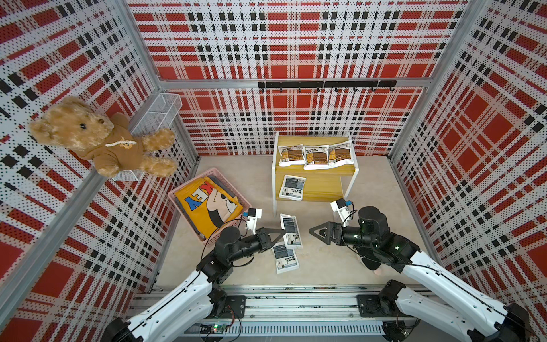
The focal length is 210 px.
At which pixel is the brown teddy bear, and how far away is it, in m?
(69, 122), 0.489 m
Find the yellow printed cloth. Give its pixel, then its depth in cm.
(210, 205), 94.9 cm
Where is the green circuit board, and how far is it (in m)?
(217, 329), 0.702 m
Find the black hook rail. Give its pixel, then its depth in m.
(316, 84), 0.914 m
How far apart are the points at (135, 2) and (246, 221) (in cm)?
83.8
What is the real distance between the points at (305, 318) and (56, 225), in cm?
76.3
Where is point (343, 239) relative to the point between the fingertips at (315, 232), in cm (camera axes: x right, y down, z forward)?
7.4, 0.0, -7.6
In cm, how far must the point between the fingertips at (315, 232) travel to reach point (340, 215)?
11.0
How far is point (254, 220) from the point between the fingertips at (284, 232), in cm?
11.2
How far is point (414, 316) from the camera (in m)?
0.599
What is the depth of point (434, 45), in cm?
82.5
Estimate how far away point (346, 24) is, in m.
0.765
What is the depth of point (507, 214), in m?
0.633
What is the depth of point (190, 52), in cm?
83.2
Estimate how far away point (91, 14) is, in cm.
61.9
